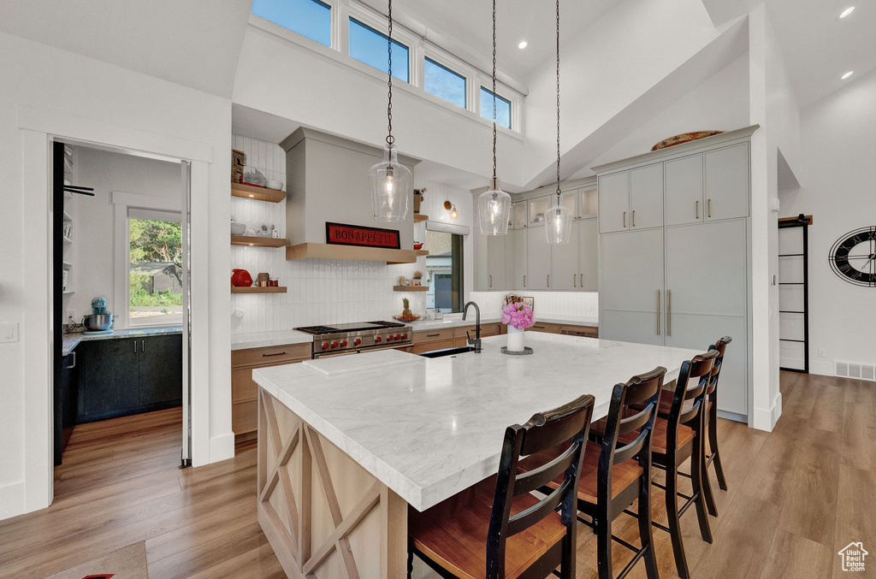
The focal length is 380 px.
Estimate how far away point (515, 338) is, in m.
2.447
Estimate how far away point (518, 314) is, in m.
2.414
